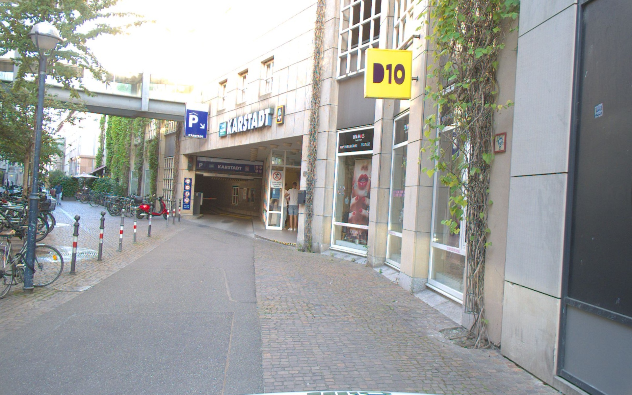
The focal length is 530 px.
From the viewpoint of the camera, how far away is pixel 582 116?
4.39 m

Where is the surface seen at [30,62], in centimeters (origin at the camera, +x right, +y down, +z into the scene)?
(-666, -288, 1219)

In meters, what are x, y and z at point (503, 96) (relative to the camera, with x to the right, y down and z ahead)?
(2.03, -1.04, 5.93)

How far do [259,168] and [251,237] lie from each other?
10.7m

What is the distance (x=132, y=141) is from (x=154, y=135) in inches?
309

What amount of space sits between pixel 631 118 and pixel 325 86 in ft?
38.1

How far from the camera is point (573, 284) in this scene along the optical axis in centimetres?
438

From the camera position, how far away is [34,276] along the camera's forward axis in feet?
26.6

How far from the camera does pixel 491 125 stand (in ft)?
19.8

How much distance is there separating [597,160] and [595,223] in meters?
0.47

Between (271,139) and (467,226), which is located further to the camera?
(271,139)

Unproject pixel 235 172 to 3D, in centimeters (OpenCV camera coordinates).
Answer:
(-470, -112, 2906)

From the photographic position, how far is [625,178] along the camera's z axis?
3857 mm

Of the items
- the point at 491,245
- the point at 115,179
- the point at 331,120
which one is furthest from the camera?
the point at 115,179

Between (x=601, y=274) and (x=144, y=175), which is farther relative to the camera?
(x=144, y=175)

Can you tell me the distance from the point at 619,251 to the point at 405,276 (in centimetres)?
578

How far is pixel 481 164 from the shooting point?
20.2 ft

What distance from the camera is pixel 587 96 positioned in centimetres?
439

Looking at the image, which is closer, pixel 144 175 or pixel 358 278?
pixel 358 278

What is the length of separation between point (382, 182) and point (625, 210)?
323 inches

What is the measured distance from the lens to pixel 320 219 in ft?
48.5

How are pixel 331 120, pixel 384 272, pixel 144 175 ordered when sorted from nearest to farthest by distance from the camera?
1. pixel 384 272
2. pixel 331 120
3. pixel 144 175

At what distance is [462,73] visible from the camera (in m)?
6.23
